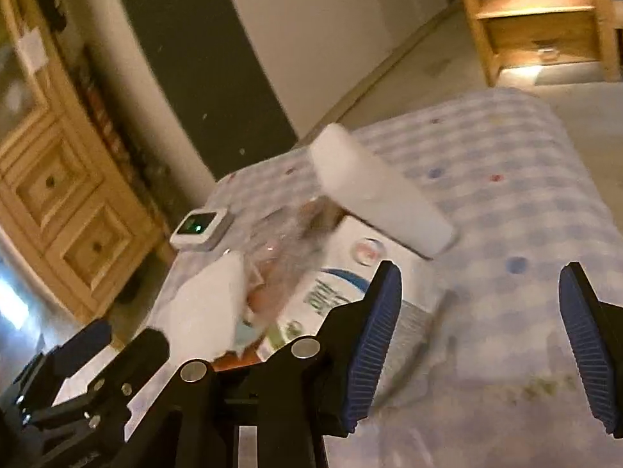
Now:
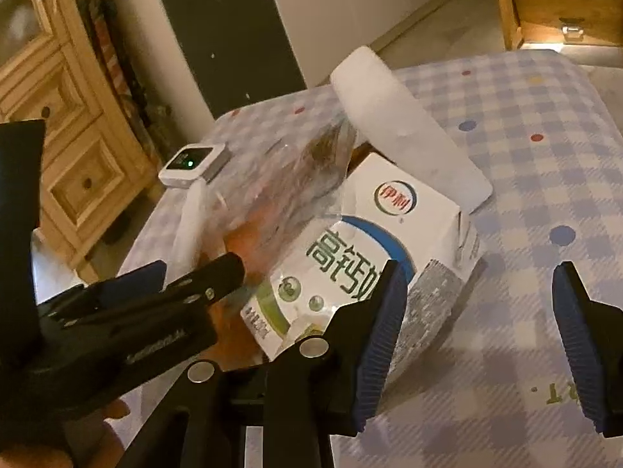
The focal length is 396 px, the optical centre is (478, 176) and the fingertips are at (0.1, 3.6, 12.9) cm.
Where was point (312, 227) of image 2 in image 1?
[306, 279]
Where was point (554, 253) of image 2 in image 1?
[512, 280]
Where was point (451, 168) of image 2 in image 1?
[415, 220]
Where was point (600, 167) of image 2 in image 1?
[554, 198]
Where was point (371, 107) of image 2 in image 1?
[340, 179]
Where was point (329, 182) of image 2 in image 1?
[319, 239]
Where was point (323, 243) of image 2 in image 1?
[316, 292]
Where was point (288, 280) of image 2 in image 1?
[292, 323]
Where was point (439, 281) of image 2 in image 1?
[409, 316]
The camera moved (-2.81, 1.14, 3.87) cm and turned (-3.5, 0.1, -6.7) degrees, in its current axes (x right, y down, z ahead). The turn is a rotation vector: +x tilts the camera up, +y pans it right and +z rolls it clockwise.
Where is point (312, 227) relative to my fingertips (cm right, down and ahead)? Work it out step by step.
Same point in image 1: (306, 279)
Lens distortion: too large to triangulate
Depth ≈ 17.5 cm
Right of the camera ≈ -7.9 cm
Down from the camera ≈ 2.4 cm
Offset = (right, down, depth) - fingertips = (-7.9, 2.4, 17.5) - (0.1, 3.6, 12.9) = (-8.0, -1.2, 4.6) cm
Between the fingers? no
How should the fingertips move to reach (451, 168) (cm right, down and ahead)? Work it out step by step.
Same point in image 1: (415, 220)
Lens distortion: small
With the camera's turn undone = (415, 220) rotated by (3.5, -0.1, 6.7) degrees = (411, 188)
Parallax in x = 411 - 451 = -40 px
Pixels from centre = 411 - 478 = -67 px
Depth = (focal length · move right - pixels from centre · move ahead) / parallax = (396 · (-2.81) - (-67) · 3.87) / (-40) = (-1112.76 - (-259.29)) / (-40) = -853.47 / (-40) = 21.3 cm
Right of the camera = (x - centre x) · depth / focal length = (451 - 478) · 21.3 / 396 = -1.5 cm
Down from the camera = (y - centre y) · depth / focal length = (168 - 176) · 21.3 / 396 = -0.4 cm
Offset = (right, down, depth) - fingertips = (-1.5, -0.4, 21.3) - (0.1, 3.6, 12.9) = (-1.6, -4.0, 8.4) cm
Between the fingers? no
